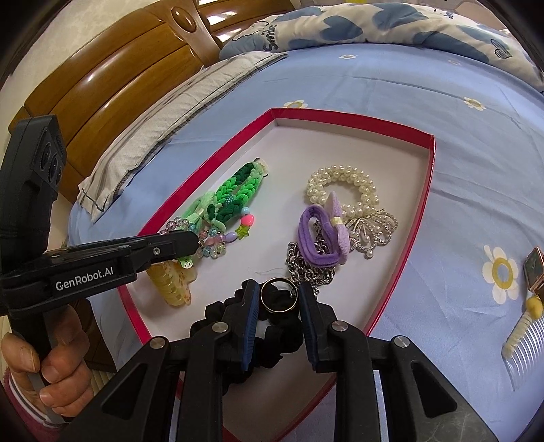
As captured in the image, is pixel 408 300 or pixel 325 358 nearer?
pixel 325 358

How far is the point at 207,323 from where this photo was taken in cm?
12.4

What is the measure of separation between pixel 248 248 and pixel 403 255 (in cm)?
11.5

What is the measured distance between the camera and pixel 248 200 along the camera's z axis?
0.610 ft

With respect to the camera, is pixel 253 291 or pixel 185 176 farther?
pixel 185 176

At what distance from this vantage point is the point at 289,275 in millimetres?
144

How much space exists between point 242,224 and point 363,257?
0.102 metres

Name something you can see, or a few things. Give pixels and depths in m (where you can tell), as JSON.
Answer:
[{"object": "light blue flowered bedsheet", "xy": [425, 91], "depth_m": 0.215}, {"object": "silver butterfly brooch", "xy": [372, 227], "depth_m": 0.139}, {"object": "bow", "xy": [322, 234], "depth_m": 0.136}, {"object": "square green-faced watch", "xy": [534, 268]}, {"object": "black fabric scrunchie", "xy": [269, 334], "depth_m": 0.103}, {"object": "silver chain", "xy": [305, 267]}]

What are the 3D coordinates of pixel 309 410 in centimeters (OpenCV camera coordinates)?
(1.5, 8.3, 7.1)

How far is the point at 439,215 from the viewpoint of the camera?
0.129 metres

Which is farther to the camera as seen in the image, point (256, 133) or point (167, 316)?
point (256, 133)

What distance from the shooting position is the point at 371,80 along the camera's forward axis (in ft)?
0.895

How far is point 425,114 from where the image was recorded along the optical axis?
0.190 metres

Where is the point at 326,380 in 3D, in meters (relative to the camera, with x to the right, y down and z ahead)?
(0.029, 0.085, 0.097)

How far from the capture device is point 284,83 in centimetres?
36.4

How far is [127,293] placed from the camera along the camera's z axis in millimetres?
158

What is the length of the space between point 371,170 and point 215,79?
526 mm

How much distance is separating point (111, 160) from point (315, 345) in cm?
52.6
